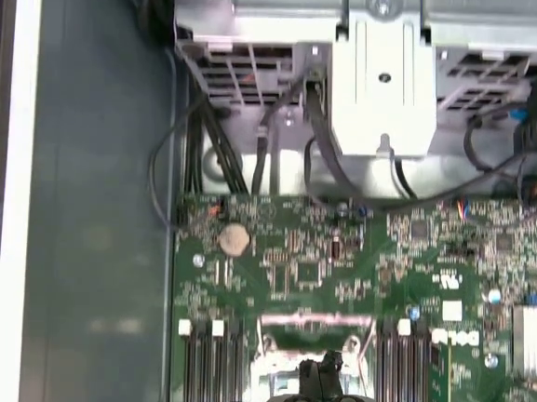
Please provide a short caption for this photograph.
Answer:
Inside an opened computer chassis
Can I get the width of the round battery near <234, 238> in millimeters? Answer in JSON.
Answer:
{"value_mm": 21}
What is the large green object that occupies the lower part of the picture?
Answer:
A circuit board
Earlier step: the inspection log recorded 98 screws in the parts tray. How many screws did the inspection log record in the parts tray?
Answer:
The inspection log recorded 98 screws in the parts tray.
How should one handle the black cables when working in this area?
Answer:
Move them aside gently, without pulling on their connectors.
